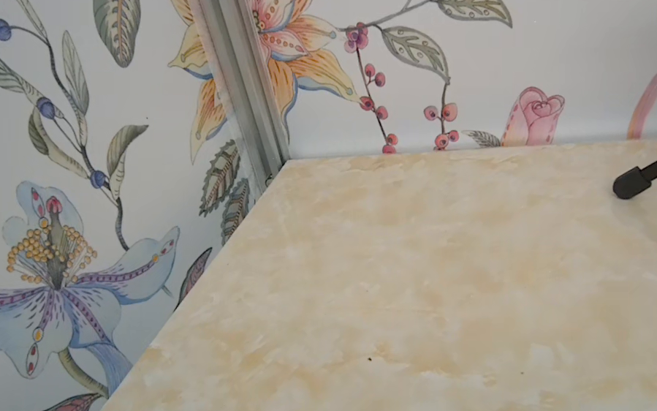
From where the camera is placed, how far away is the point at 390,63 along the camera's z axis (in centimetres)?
48.9

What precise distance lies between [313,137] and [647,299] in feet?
1.220

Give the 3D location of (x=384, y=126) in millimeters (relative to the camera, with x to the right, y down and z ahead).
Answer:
(60, -76, 524)

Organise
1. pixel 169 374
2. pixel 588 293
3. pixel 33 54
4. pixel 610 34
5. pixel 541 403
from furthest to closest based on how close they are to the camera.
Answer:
1. pixel 610 34
2. pixel 33 54
3. pixel 169 374
4. pixel 588 293
5. pixel 541 403

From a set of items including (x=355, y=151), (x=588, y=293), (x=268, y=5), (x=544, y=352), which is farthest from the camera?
(x=355, y=151)

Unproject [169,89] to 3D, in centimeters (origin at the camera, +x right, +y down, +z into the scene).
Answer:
(-14.0, -9.5, 44.9)

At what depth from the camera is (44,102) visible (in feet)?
1.108

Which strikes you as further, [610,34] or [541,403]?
[610,34]

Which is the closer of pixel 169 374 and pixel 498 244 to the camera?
pixel 169 374

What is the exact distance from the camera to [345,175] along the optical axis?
0.479 metres

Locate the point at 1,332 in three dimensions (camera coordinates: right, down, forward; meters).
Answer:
(-0.201, 0.074, 0.305)

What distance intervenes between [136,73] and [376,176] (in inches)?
8.65

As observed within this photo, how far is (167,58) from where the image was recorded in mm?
448

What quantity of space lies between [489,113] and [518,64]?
0.164ft

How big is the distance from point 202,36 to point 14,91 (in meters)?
0.206

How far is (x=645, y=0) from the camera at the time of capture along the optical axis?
0.394 meters

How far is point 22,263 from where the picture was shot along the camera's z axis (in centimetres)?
31.8

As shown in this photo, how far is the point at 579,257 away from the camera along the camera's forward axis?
30.8cm

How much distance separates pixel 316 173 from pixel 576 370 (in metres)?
0.311

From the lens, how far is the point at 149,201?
422 millimetres

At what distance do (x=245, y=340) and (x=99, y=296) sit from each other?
130 millimetres

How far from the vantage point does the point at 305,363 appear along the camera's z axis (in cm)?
29.0

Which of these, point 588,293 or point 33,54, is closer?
point 588,293
